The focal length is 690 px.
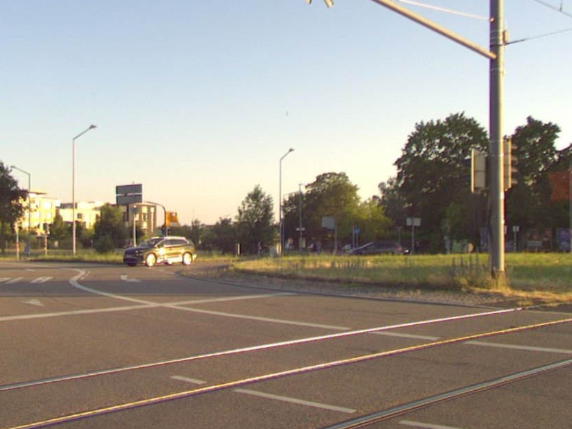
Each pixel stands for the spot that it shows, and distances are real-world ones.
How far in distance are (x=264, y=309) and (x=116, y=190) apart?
104ft

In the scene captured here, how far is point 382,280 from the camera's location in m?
18.5

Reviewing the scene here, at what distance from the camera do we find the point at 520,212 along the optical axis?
83617 millimetres

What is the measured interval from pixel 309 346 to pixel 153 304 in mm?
6144

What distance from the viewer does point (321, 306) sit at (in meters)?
14.2

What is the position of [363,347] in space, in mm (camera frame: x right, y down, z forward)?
(968, 1684, 9240)

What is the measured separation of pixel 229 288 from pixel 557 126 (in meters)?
74.2

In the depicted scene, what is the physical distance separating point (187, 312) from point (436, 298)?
17.7 ft

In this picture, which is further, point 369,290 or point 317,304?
point 369,290

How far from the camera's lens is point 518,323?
1172cm

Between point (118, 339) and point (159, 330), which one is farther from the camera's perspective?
point (159, 330)

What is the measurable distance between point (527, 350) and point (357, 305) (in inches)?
218

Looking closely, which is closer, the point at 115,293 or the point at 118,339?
the point at 118,339

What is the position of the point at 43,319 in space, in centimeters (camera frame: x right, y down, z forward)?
(-435, 184, 1192)

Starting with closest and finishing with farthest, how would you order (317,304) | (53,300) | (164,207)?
(317,304), (53,300), (164,207)

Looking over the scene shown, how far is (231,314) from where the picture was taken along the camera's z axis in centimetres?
1291

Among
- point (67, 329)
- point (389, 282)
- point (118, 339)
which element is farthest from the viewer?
point (389, 282)

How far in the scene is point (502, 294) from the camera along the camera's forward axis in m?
15.9

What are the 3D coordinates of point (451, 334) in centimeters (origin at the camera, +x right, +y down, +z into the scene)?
(228, 166, 1023)

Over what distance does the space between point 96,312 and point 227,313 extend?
103 inches

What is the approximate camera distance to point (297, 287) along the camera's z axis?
18.6 m

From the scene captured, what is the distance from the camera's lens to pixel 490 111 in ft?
55.7

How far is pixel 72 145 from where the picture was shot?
53.7m
